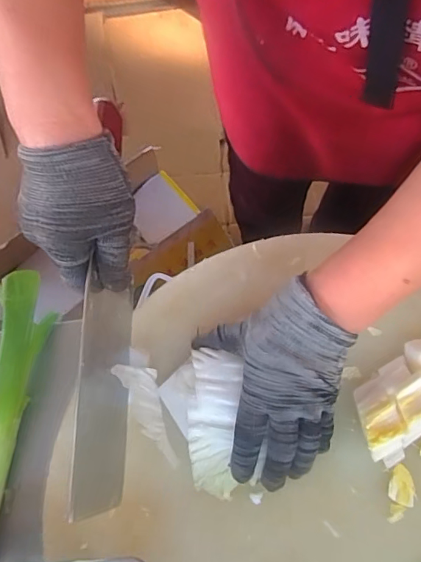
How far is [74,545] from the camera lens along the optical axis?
1.255ft

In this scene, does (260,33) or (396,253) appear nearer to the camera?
(396,253)

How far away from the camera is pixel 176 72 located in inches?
57.76

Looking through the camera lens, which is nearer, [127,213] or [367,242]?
[367,242]

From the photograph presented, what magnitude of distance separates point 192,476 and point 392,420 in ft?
0.571

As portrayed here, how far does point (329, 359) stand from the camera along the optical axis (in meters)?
0.349

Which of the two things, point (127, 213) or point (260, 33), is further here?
point (260, 33)

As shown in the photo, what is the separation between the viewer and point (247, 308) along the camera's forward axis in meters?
0.429

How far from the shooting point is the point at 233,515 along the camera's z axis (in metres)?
0.380

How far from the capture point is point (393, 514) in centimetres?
35.8

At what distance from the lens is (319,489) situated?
1.236 feet

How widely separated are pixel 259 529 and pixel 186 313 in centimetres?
19.6

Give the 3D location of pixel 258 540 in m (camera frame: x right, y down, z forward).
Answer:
(0.040, 0.217, 0.372)

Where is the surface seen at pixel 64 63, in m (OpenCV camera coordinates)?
(-0.090, -0.138, 0.334)

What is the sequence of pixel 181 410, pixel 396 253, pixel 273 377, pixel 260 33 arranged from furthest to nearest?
pixel 260 33 > pixel 181 410 > pixel 273 377 > pixel 396 253

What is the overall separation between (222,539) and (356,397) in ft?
0.535

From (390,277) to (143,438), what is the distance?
243 millimetres

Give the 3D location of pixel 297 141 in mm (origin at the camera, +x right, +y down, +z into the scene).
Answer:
(115, -176, 605)

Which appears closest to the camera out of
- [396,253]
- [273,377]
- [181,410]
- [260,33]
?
[396,253]

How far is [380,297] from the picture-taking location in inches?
12.65

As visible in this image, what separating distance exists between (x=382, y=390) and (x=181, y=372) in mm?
171

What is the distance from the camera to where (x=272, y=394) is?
34.7 centimetres

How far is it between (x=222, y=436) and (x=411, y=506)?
0.557 ft
